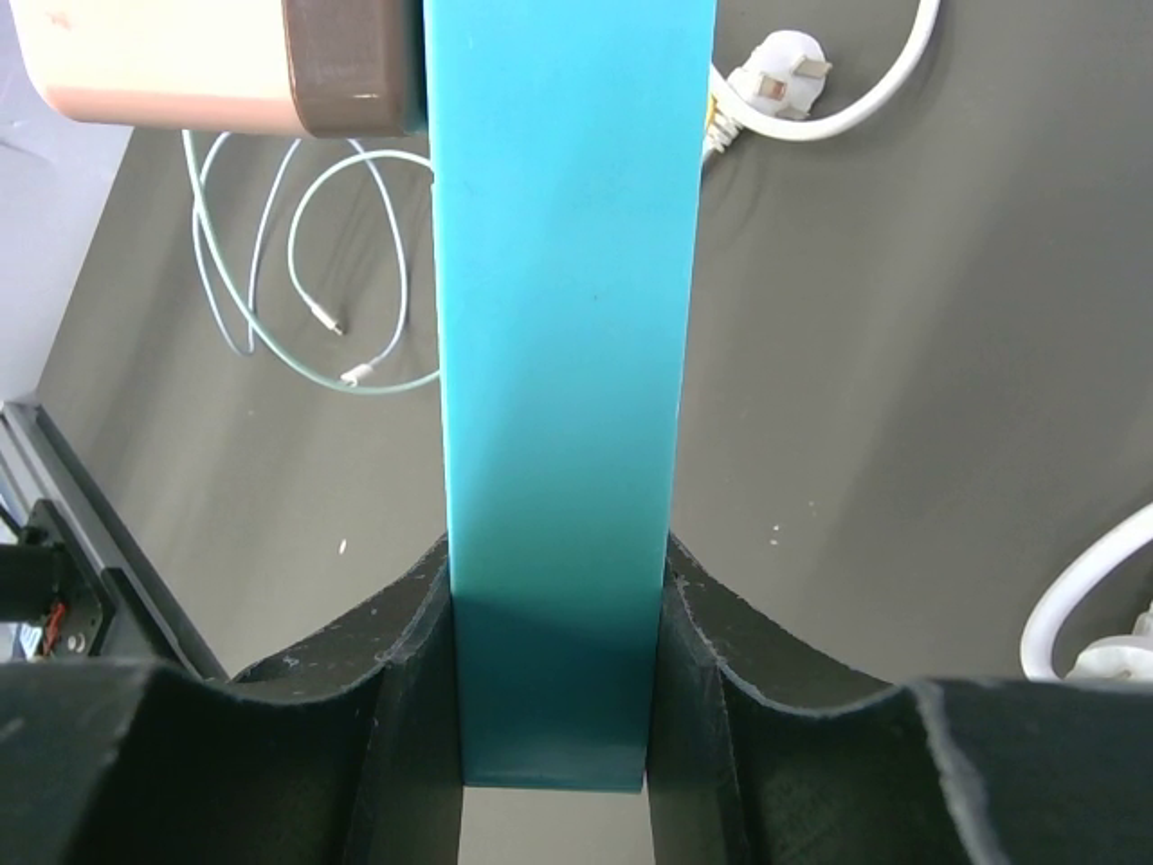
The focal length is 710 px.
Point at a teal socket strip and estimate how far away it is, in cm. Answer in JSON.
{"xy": [566, 103], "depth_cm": 7.7}
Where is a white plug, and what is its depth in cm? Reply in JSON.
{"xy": [782, 76], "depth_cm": 26.2}
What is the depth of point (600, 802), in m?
0.274
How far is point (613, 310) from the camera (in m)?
0.085
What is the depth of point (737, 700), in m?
0.061
